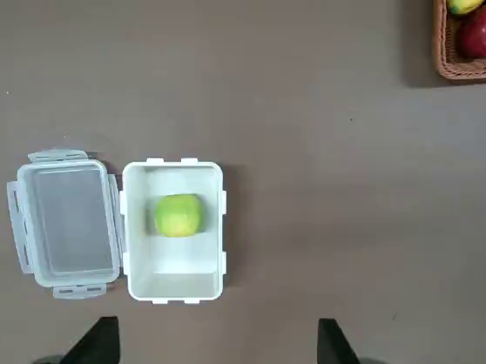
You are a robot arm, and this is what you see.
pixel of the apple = x=178, y=215
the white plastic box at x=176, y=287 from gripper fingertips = 0.439 meters
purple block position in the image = not in this picture
